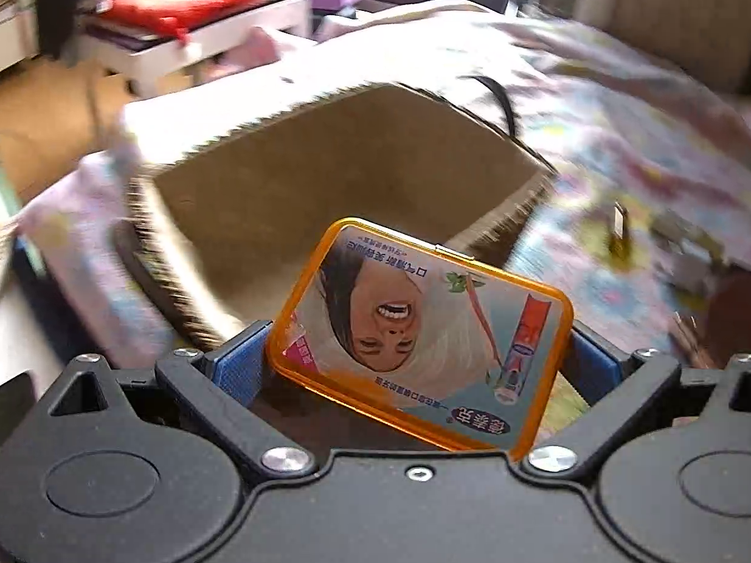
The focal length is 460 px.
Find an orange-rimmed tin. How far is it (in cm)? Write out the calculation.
Pixel: (435, 343)
Endpoints: (388, 424), (451, 251)
Size in pixels = √((451 − 388)² + (424 − 251)²) = 184 px
Real size ≈ 5.2 cm
Distance from the camera = focal length × real size ÷ size in pixels = 460 × 5.2 ÷ 184 = 13.0 cm
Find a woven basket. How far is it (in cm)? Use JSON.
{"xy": [229, 222], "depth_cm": 31.0}
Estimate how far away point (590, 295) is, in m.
0.34
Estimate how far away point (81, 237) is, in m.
0.35
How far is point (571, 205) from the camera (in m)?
0.41
